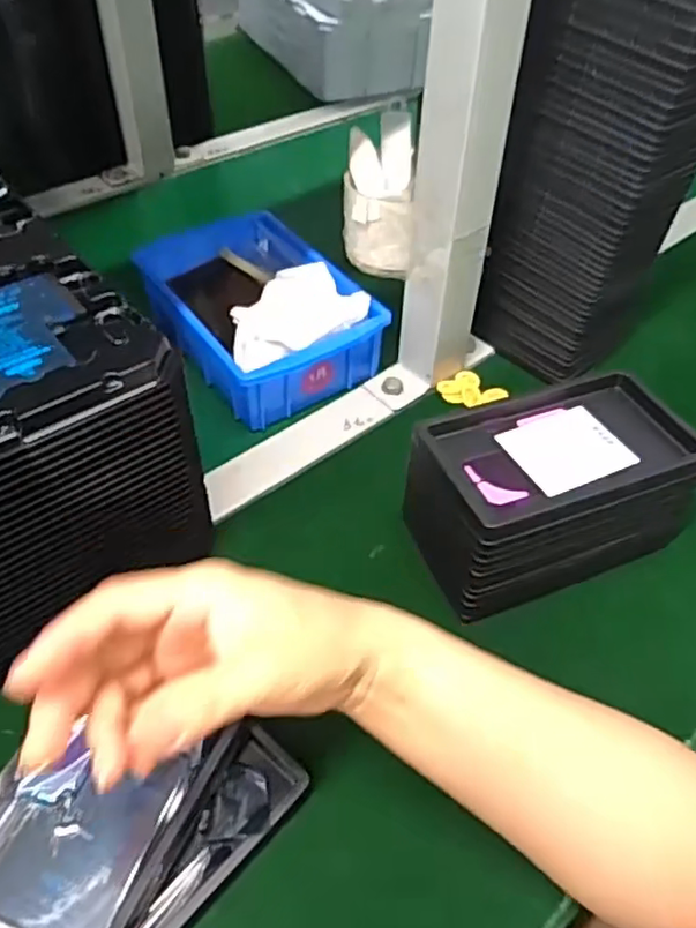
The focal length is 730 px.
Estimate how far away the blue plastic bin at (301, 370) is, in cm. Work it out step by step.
Edges: (199, 225), (337, 395)
Physical size ~ 18.6 cm
Size in the image = sqrt((337 - 199)**2 + (395 - 225)**2) = 219 px
Distance = focal length * physical size / size in the image = 730 * 18.6 / 219 = 62.0 cm
